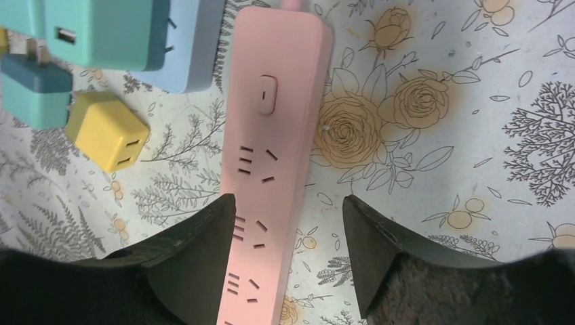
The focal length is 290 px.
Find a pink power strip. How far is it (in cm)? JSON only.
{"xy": [282, 37], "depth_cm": 13.1}
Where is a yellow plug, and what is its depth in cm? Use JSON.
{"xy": [108, 133], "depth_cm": 19.4}
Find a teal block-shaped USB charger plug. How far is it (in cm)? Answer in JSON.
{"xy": [18, 22], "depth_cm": 19.8}
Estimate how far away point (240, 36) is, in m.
0.138
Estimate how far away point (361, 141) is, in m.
0.165
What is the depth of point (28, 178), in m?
0.283
